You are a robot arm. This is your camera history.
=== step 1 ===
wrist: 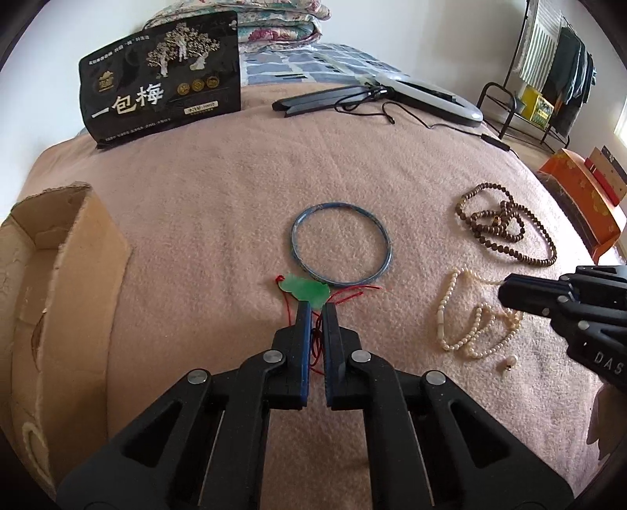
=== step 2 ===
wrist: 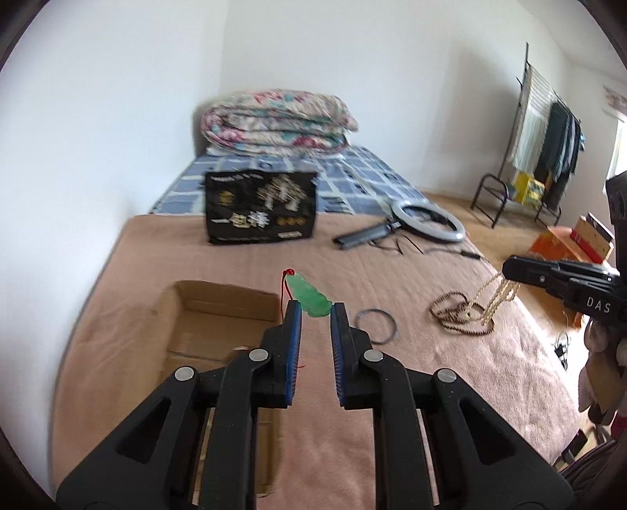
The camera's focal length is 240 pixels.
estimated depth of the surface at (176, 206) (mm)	614
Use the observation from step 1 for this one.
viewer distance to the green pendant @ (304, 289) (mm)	137
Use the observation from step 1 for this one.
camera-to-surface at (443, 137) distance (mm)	286
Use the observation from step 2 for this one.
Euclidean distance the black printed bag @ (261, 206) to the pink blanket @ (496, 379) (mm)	548
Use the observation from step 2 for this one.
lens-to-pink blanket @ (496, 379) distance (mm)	274
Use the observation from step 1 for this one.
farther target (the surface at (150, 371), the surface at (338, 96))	surface at (338, 96)
